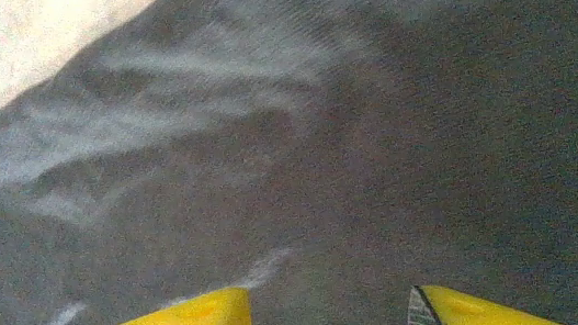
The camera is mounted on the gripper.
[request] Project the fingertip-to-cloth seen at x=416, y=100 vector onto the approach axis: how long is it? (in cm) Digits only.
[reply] 2.1
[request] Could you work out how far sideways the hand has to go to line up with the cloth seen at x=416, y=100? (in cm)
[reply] right by 1.9
